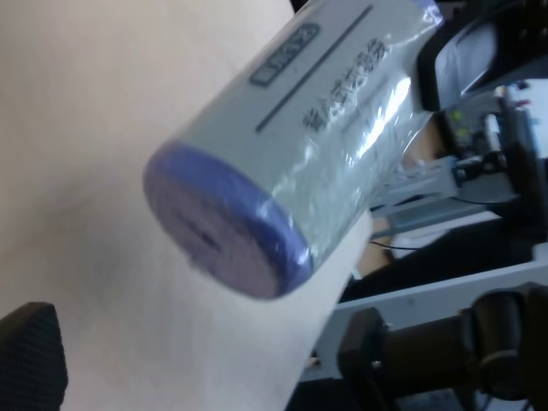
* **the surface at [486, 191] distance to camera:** 1143 mm.
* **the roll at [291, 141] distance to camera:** 173 mm.
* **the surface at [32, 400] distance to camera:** 105 mm.
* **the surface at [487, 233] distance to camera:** 1084 mm.
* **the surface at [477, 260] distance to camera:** 1022 mm.
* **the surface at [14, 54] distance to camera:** 329 mm.
